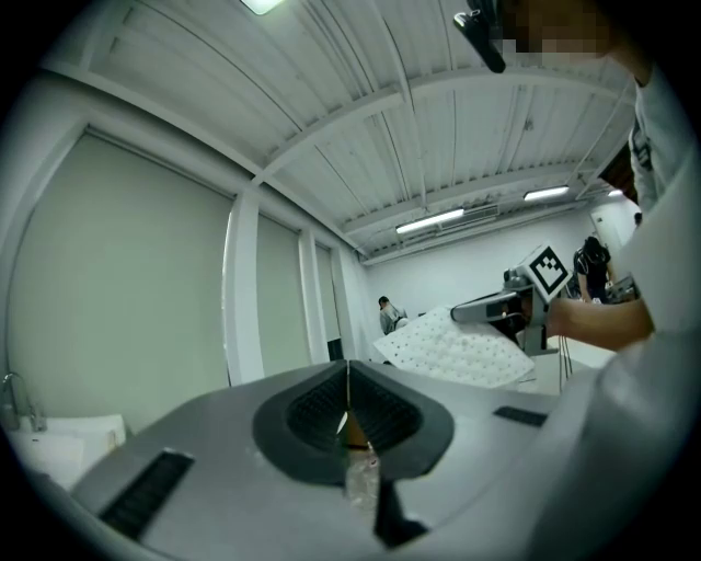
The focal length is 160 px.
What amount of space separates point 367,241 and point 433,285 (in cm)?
173.5

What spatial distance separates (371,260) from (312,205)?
205.0 centimetres

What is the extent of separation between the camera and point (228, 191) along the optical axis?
124.4cm

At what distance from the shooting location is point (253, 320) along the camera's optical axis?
117.7 cm

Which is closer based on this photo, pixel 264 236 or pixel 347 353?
pixel 264 236

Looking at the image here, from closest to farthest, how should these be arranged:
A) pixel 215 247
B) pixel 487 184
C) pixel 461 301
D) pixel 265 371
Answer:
pixel 215 247
pixel 265 371
pixel 487 184
pixel 461 301

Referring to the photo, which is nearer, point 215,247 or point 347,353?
point 215,247

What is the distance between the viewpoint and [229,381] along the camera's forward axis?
38.07 inches

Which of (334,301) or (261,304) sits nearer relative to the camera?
(261,304)

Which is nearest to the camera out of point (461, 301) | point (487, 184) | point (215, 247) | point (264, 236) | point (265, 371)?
point (215, 247)

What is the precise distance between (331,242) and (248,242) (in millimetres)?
1595

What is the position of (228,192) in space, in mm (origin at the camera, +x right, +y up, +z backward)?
(-1159, 845, -1251)

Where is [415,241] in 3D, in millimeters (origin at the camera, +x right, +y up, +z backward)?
(1444, 869, -3454)

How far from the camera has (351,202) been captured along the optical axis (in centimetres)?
226.7

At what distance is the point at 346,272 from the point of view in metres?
2.92

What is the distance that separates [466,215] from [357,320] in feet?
9.50

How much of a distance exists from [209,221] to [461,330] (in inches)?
66.27

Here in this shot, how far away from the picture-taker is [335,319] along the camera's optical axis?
2.59m

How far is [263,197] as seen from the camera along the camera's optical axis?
4.860 feet

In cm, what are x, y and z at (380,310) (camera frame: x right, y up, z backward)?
(49.5, -48.7, -264.4)

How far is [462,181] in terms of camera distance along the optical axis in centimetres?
198.4

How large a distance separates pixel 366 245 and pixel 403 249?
0.84 meters

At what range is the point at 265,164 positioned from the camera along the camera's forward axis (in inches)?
50.37
